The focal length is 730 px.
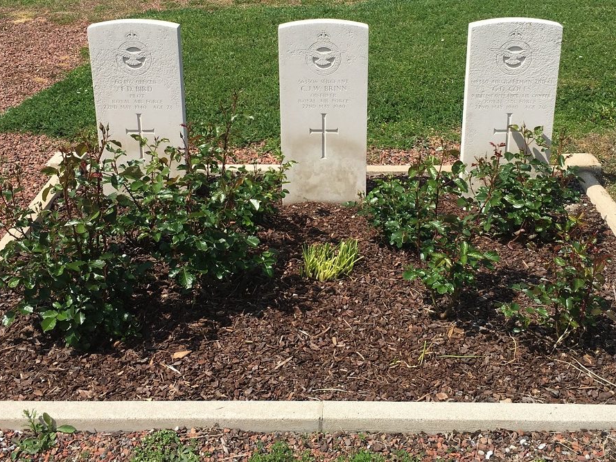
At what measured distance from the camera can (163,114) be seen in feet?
19.6

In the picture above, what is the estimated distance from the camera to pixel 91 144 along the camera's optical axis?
187 inches

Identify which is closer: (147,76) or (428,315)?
(428,315)

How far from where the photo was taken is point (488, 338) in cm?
434

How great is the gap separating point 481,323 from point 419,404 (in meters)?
0.92

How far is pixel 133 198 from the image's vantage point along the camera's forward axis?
482 cm

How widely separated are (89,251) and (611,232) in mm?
3902

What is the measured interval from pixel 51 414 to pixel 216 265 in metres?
1.24

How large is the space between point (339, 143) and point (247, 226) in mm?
1299

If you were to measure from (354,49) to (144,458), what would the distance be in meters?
3.42

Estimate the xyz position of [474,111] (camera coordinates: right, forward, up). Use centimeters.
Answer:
(135, 591, 97)

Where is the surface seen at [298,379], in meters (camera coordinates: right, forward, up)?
(-0.05, 4.05, -0.83)

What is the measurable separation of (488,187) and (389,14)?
7.20 meters

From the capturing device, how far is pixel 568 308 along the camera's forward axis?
12.8ft

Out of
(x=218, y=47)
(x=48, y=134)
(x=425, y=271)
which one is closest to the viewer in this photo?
(x=425, y=271)

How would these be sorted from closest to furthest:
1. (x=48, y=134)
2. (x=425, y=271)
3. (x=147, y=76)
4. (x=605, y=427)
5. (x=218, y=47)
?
(x=605, y=427)
(x=425, y=271)
(x=147, y=76)
(x=48, y=134)
(x=218, y=47)

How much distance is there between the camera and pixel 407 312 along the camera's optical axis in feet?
15.1

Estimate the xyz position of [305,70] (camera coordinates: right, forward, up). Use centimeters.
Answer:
(-2, 567, 125)

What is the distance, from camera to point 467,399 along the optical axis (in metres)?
3.90

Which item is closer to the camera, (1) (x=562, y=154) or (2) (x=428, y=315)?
(2) (x=428, y=315)

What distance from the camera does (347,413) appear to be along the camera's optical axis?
3.67 m

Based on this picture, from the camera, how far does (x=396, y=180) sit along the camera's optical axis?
528cm

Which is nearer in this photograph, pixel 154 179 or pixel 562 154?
pixel 154 179
